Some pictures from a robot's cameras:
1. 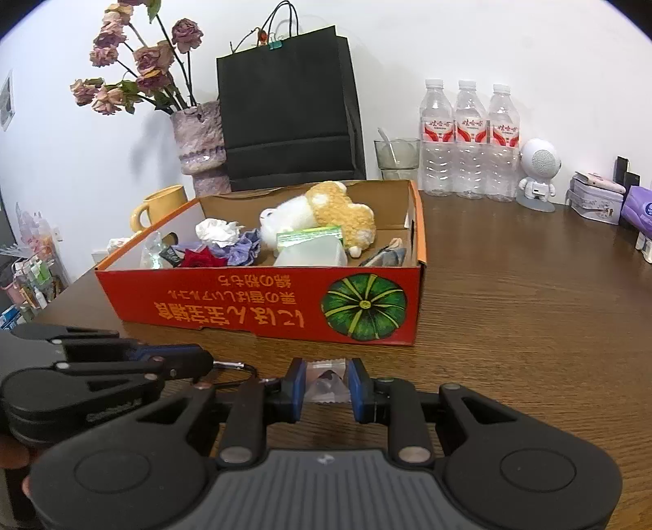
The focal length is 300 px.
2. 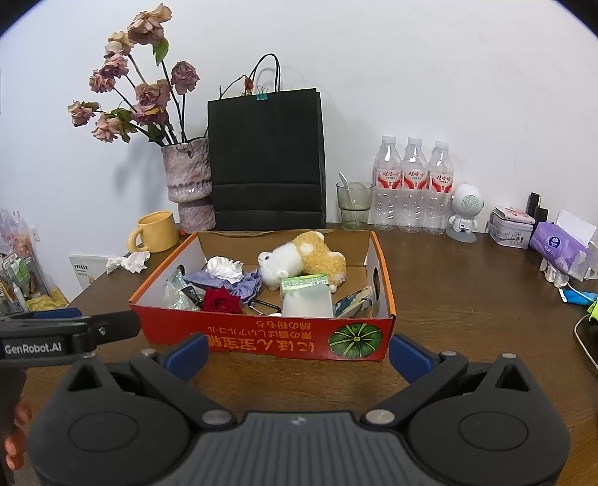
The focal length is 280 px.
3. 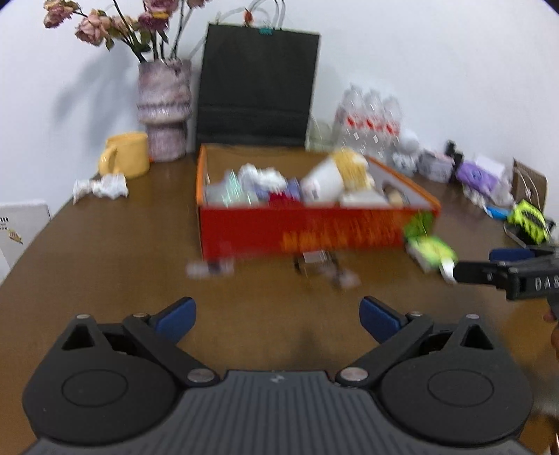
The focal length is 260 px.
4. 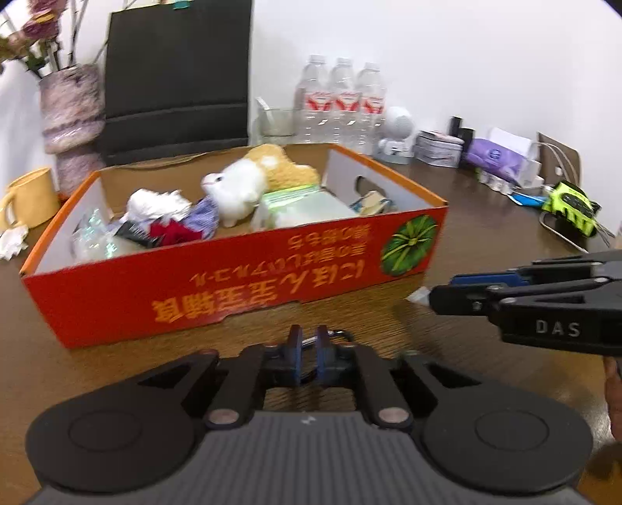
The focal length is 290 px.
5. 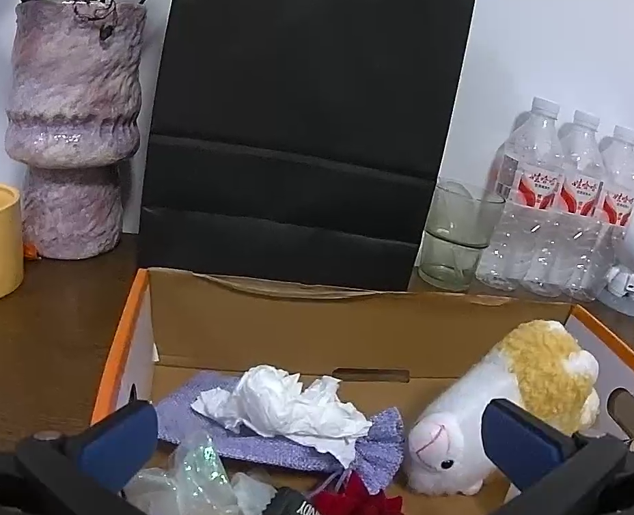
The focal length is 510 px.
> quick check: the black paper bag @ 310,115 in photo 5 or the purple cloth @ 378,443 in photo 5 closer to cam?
the purple cloth
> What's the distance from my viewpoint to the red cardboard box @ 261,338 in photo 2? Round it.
about 0.31 m
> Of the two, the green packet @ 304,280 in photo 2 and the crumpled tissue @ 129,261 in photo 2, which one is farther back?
the crumpled tissue
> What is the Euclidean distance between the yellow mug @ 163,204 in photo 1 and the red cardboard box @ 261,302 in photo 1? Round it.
about 0.46 m
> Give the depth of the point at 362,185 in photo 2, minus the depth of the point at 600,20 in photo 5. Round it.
0.15 m
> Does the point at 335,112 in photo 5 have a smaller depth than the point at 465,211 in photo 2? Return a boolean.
true
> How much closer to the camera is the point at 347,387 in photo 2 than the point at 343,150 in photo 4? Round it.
0.09 m
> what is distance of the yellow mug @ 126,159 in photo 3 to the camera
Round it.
about 0.45 m
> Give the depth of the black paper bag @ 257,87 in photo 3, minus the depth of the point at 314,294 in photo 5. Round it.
0.19 m
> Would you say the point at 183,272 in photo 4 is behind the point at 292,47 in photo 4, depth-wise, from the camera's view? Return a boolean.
false
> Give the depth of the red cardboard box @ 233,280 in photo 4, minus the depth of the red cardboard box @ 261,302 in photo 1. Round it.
-0.05 m
